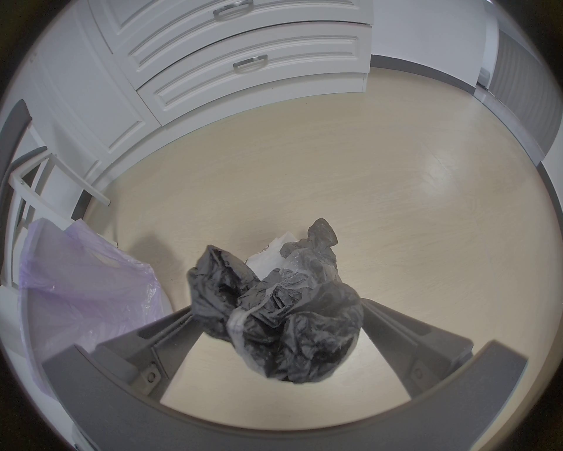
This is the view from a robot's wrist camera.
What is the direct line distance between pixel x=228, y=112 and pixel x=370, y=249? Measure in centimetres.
61.9 cm
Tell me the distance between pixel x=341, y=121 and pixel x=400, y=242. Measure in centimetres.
34.2 cm
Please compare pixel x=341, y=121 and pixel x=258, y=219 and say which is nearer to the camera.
pixel x=258, y=219
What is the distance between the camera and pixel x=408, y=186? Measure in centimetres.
23.2 cm
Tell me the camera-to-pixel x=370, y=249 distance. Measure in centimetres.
20.3 cm
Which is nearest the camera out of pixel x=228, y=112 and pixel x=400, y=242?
pixel x=400, y=242
